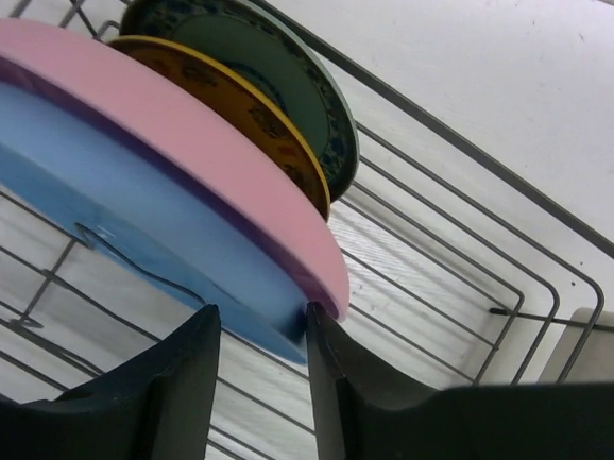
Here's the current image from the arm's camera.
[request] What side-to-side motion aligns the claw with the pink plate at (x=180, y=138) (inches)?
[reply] Approximately 0.8 inches left.
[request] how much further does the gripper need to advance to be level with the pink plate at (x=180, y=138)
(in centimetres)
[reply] That'd be 1.6 centimetres.
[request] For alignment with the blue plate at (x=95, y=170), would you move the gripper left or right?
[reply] Left, no doubt.
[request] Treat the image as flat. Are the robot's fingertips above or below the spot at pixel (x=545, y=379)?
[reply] In the image, the robot's fingertips are above the spot at pixel (x=545, y=379).
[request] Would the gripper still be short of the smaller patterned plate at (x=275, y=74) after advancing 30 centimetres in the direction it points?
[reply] Nope.
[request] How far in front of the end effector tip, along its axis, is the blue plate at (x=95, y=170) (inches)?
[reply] 0.3 inches in the pointing direction.
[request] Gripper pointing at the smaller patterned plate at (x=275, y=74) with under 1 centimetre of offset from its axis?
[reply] Nope.
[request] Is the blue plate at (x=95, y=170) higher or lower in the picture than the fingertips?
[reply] In the picture, the blue plate at (x=95, y=170) appears higher than the fingertips.
